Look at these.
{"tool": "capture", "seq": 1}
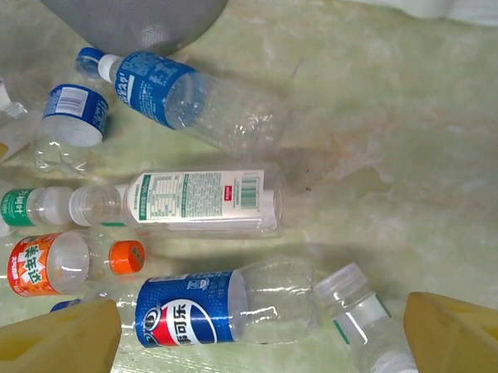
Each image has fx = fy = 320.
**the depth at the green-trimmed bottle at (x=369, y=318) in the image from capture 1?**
0.225m

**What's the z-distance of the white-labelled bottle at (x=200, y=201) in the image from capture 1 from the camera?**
0.257m

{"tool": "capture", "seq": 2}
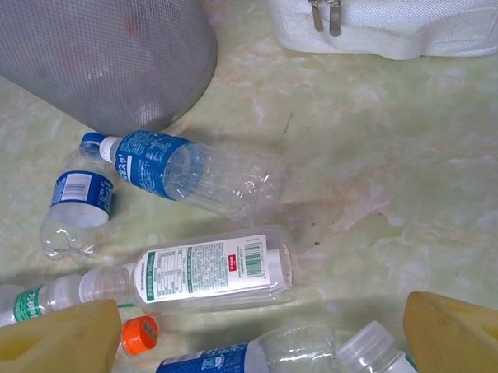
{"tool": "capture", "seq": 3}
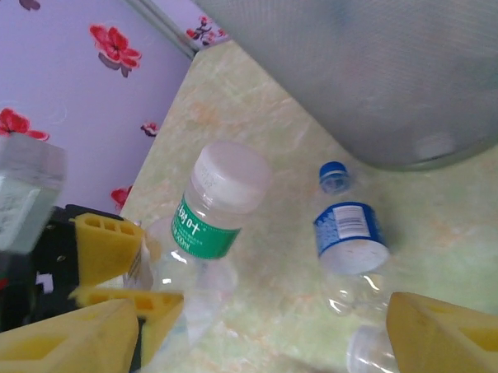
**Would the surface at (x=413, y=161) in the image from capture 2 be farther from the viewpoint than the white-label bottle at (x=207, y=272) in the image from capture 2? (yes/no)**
yes

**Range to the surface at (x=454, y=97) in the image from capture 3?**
0.218m

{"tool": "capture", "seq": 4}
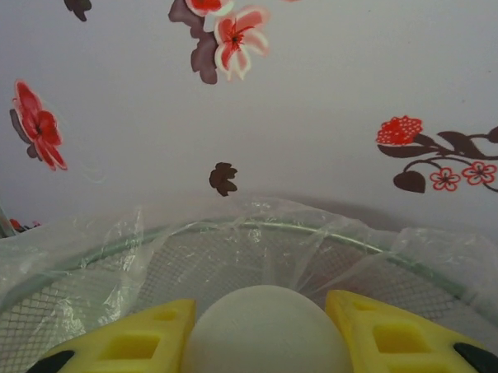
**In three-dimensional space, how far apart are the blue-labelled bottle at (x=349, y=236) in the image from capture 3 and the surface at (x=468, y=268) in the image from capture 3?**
0.096m

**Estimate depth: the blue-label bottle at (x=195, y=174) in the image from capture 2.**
0.295m

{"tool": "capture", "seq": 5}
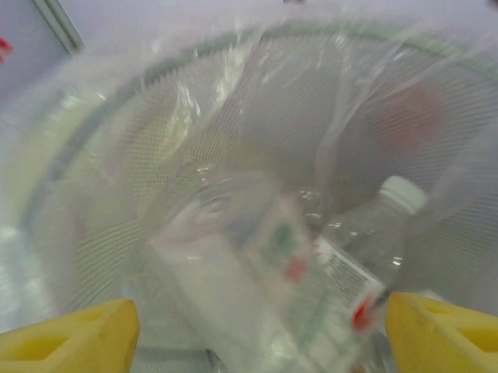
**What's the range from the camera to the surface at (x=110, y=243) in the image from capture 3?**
0.216m

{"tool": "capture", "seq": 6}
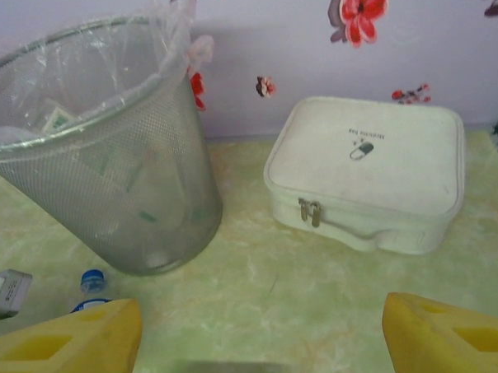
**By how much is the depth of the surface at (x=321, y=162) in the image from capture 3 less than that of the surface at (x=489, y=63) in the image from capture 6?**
0.124m

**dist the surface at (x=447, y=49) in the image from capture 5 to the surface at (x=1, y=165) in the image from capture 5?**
0.232m

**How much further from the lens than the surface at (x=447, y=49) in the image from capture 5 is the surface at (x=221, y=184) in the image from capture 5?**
0.066m

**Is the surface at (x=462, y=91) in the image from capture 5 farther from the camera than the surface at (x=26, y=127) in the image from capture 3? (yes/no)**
no

